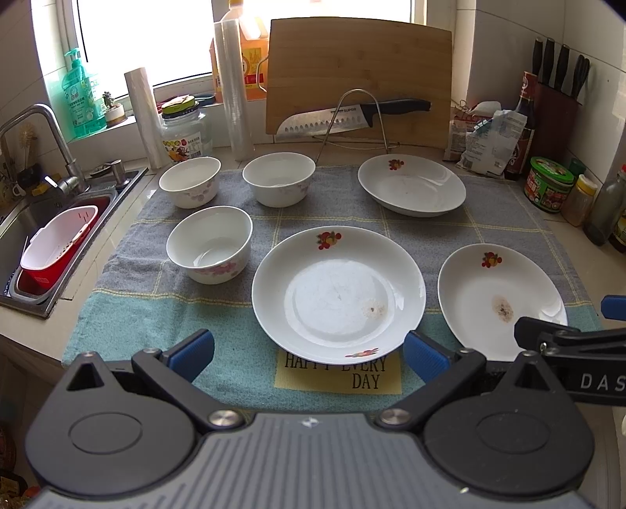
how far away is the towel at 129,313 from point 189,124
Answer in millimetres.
391 mm
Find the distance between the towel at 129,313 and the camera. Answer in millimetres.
320 mm
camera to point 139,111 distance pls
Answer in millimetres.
491 mm
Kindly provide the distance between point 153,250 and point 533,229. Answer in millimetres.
627 mm
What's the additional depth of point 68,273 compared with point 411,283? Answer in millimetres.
62 mm
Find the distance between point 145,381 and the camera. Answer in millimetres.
80 mm
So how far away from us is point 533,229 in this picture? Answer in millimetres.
397 mm
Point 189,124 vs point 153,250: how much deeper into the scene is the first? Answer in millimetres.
112 mm
